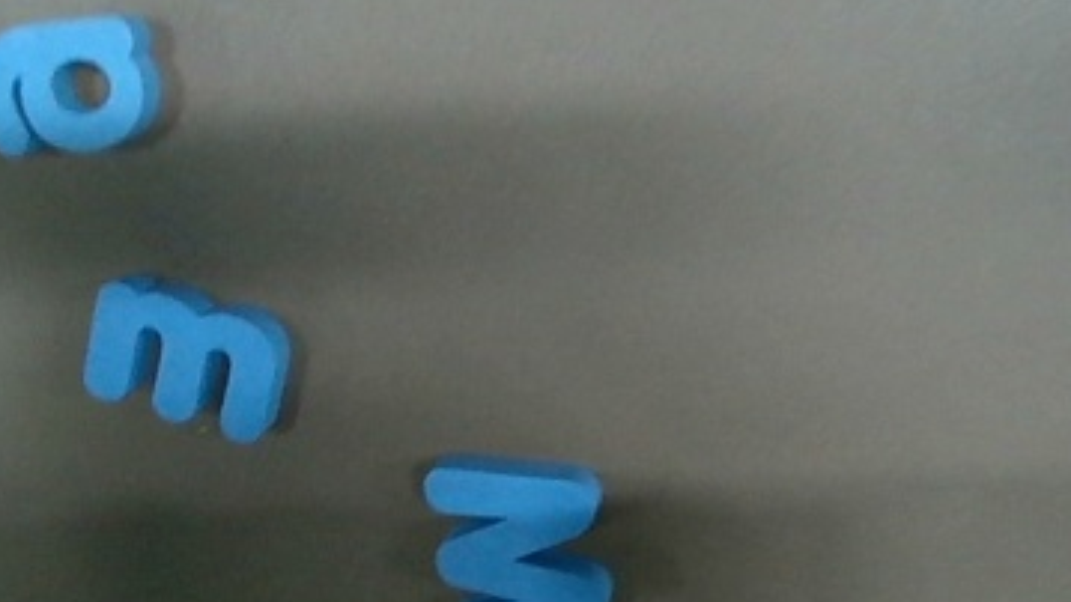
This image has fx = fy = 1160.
The camera sees the blue letter at (222, 356) at a depth of 221 millimetres.
Physically, the blue letter at (222, 356) is about 38 millimetres in length.
To grasp the blue letter at (222, 356), the gripper must open about 25 millimetres.
